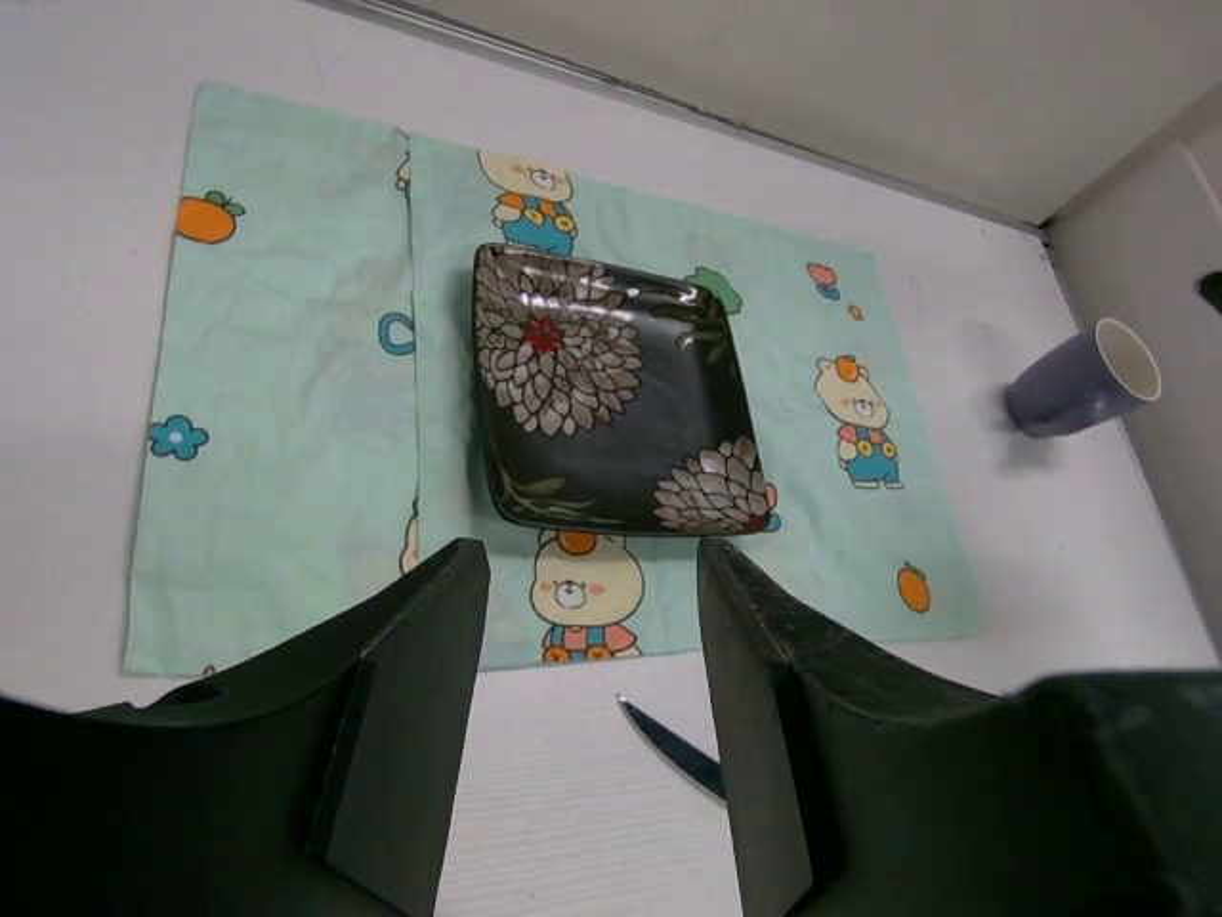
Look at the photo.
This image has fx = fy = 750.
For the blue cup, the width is 7.6 cm.
